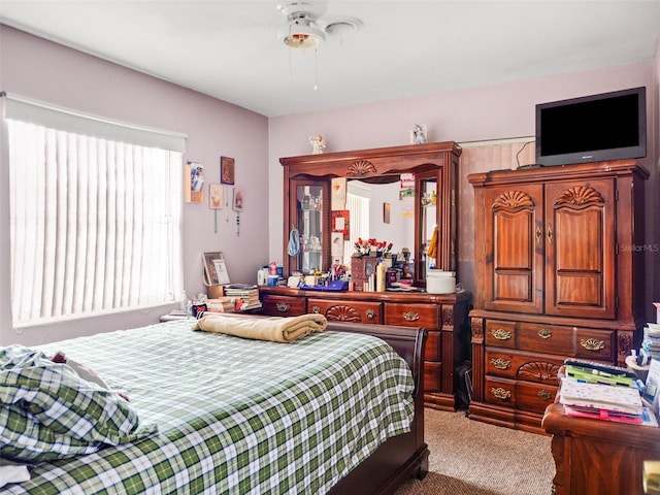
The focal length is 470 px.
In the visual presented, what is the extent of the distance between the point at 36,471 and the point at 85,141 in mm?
2757

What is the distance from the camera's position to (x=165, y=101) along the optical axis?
3807 millimetres

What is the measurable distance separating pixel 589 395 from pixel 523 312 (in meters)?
1.80

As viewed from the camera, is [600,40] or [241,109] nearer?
[600,40]

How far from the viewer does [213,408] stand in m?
1.36

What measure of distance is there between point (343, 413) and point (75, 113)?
2671 millimetres

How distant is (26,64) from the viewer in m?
2.89

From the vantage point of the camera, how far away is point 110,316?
3396 mm

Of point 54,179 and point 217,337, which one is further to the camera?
point 54,179

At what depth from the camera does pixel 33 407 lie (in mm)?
1011

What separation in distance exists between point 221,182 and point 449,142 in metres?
2.03

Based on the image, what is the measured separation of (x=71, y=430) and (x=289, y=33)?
2.36m

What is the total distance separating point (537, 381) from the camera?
10.3ft

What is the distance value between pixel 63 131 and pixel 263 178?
6.78ft

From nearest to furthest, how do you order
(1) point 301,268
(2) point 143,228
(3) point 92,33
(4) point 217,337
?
1. (4) point 217,337
2. (3) point 92,33
3. (2) point 143,228
4. (1) point 301,268

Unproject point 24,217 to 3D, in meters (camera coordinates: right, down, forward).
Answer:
(-1.86, -0.19, 2.88)

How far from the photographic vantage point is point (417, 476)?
2.47 m

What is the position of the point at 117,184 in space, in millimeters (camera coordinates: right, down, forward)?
(-1543, -460, 3436)

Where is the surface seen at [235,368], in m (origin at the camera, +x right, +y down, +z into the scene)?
(-0.36, 0.46, 1.82)

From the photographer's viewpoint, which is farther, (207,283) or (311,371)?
(207,283)

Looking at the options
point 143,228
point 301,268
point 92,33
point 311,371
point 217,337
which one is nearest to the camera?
point 311,371

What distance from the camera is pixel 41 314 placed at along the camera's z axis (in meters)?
3.00

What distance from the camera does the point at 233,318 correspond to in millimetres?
2594
